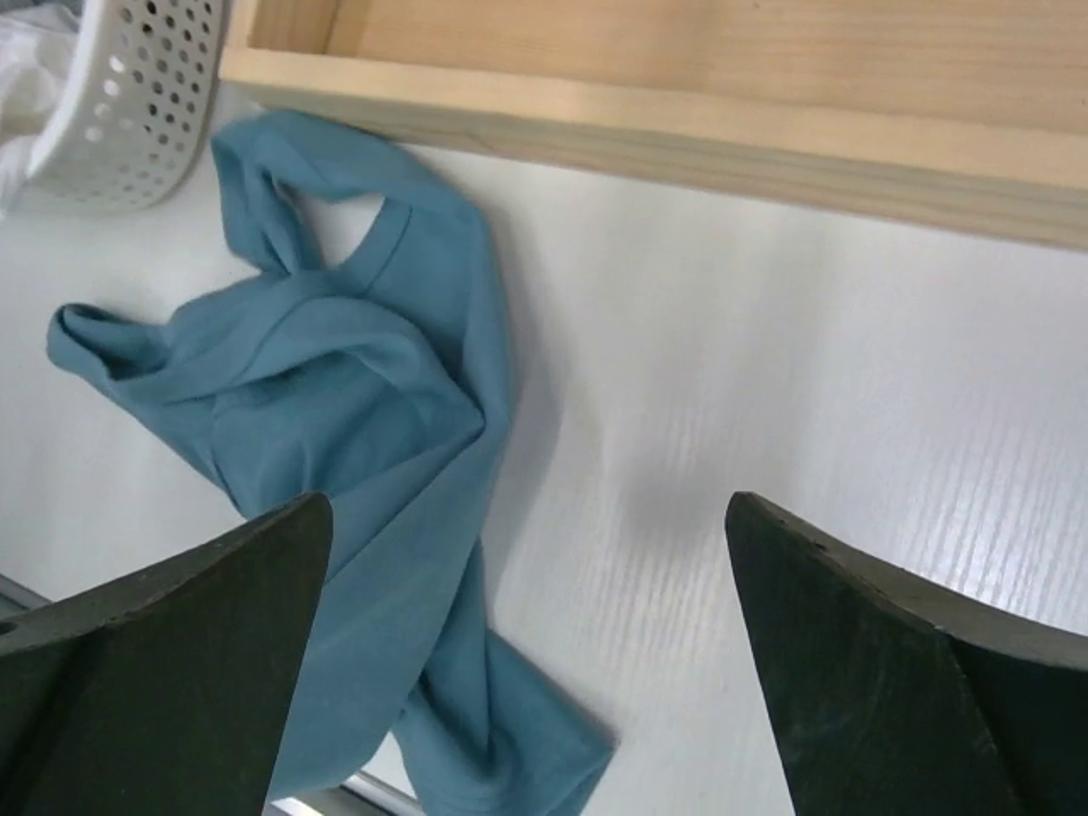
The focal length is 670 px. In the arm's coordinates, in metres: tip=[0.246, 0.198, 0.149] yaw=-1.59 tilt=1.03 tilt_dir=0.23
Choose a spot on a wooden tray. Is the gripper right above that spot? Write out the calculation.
Wooden tray: pixel (930, 80)
Going straight down, the gripper lands at: (655, 495)
Gap right in the image ≈ 0.106 m
Gap up in the image ≈ 0.153 m
Image right, in the arm's axes = (cos(yaw), sin(yaw)) = (cos(-1.59), sin(-1.59)) = (-0.019, -1.000)
Image up, in the arm's axes = (-sin(yaw), cos(yaw)) = (1.000, -0.019)
Move = gap right × image right + gap up × image up = 0.106 × (-0.019, -1.000) + 0.153 × (1.000, -0.019) = (0.151, -0.109) m
Goal = tip + move = (0.246, 0.198) + (0.151, -0.109) = (0.397, 0.089) m
Distance to move = √(0.151² + (-0.109)²) = 0.186 m
Lined up (within 0.02 m)? 0.186 ≥ 0.02, so no
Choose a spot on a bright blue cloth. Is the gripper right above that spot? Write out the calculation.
Bright blue cloth: pixel (349, 381)
Going straight down, the gripper lands at: (655, 495)
Gap right in the image ≈ -0.127 m
Gap up in the image ≈ 0.048 m
Image right, in the arm's axes = (cos(yaw), sin(yaw)) = (cos(-1.59), sin(-1.59)) = (-0.019, -1.000)
Image up, in the arm's axes = (-sin(yaw), cos(yaw)) = (1.000, -0.019)
Move = gap right × image right + gap up × image up = -0.127 × (-0.019, -1.000) + 0.048 × (1.000, -0.019) = (0.050, 0.126) m
Goal = tip + move = (0.246, 0.198) + (0.050, 0.126) = (0.296, 0.324) m
Distance to move = √(0.050² + 0.126²) = 0.136 m
Lined up (within 0.02 m)? 0.136 ≥ 0.02, so no
